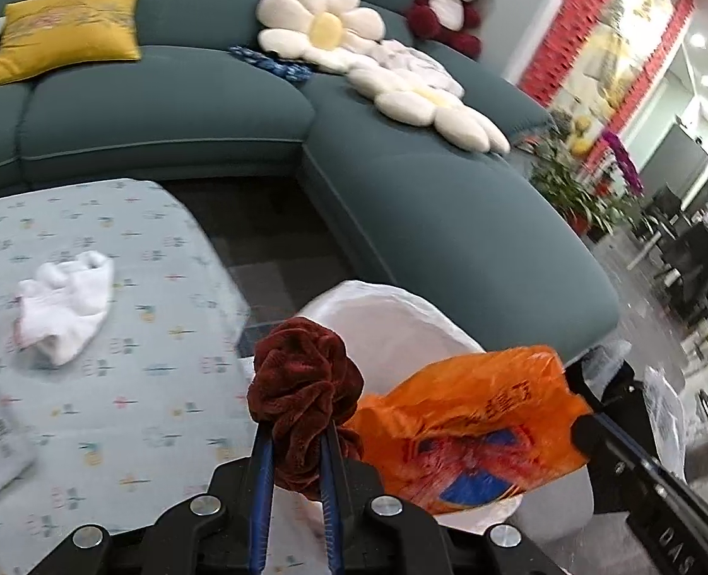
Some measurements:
Prompt: Tell me the distance between the camera and point column 70, row 39.
[a] 0.60 m [b] 1.05 m
Response: [a] 0.60 m

Prompt: Tell me the distance between the camera and point column 164, row 421.
[a] 0.25 m [b] 0.36 m
Response: [a] 0.25 m

Prompt: Tell me the distance between the camera and point column 315, row 81.
[a] 1.03 m [b] 0.47 m [c] 0.10 m [d] 0.22 m
Response: [a] 1.03 m

